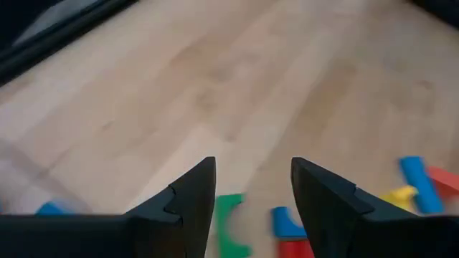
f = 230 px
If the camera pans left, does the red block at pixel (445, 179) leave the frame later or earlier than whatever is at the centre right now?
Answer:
earlier
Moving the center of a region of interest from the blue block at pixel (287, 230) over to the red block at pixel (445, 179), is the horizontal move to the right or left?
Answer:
right
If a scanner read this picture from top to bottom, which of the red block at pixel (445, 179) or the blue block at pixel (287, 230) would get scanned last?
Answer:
the blue block
